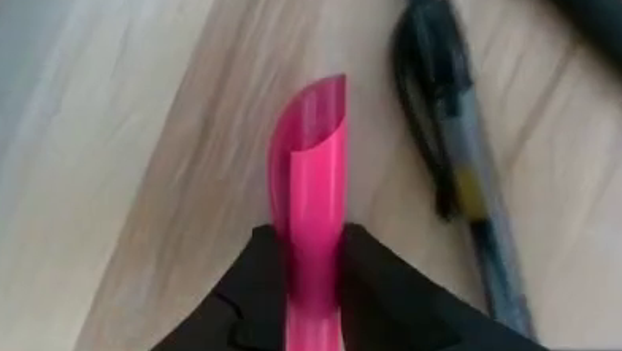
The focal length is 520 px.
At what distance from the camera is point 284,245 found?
0.307 feet

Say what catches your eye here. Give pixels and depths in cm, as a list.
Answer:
- pink highlighter [308,235]: 9.2 cm

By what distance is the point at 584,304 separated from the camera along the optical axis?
0.098 metres

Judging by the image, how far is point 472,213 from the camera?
0.091 meters

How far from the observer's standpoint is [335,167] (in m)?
0.089

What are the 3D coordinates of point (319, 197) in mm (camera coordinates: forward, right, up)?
(91, 1, -4)

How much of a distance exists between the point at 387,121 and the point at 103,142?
0.047m

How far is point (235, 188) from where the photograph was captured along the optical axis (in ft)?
0.279

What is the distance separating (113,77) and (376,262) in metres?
0.052

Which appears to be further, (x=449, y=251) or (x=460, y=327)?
(x=449, y=251)

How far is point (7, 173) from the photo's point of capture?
0.078m

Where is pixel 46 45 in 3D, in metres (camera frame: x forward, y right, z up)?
(0.075, -0.041, 0.020)

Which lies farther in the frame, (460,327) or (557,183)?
(557,183)

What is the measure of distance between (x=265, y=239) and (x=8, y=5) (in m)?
0.057

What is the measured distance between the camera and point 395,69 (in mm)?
85

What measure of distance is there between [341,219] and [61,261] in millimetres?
48

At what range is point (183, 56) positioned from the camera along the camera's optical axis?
0.080 m
